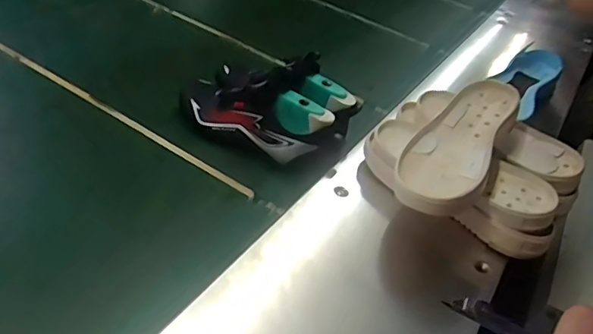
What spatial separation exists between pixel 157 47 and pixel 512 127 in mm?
544

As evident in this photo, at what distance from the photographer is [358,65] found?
1181 mm

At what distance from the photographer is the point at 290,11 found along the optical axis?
109.2 centimetres

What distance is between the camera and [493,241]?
571mm

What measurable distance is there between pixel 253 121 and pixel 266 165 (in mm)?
65

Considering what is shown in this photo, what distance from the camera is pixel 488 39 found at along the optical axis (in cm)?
129.6

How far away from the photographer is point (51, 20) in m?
0.861

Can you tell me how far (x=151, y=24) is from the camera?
0.875 meters

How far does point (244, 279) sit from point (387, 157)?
0.243 metres

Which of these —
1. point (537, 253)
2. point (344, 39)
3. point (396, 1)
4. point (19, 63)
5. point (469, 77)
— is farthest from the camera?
point (469, 77)

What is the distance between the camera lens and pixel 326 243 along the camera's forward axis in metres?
0.558

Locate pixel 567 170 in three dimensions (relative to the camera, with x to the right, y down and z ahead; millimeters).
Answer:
(326, 4, 605)

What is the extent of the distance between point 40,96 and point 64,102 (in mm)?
34

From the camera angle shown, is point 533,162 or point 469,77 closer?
point 533,162

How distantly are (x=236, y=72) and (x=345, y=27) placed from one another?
1.281 feet

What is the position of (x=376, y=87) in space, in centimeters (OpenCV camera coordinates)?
(19.3, -19.1, 121.6)

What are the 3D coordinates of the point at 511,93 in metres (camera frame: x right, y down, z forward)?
(0.275, -0.094, 0.645)

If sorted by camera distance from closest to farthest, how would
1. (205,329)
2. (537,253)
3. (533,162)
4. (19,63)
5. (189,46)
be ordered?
1. (205,329)
2. (537,253)
3. (533,162)
4. (19,63)
5. (189,46)

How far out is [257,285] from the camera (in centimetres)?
48.5

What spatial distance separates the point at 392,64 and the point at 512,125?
1.675 feet

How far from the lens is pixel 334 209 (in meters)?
0.597

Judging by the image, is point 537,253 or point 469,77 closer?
point 537,253

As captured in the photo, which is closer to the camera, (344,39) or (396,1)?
(344,39)
